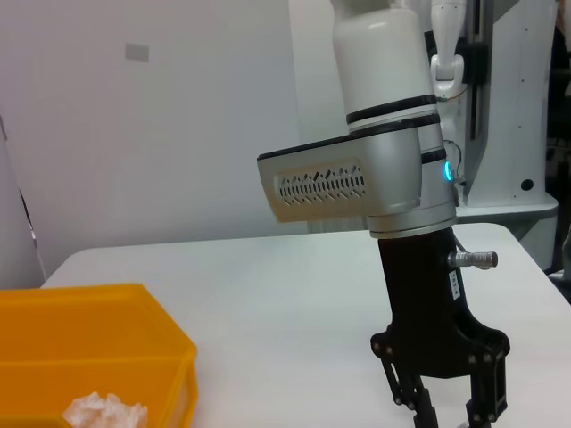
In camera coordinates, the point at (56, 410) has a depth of 431 mm.
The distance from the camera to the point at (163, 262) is 708 mm.
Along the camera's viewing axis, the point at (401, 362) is 337 mm out.
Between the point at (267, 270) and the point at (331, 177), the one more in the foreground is the point at (331, 177).
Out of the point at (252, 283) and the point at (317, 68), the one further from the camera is the point at (317, 68).
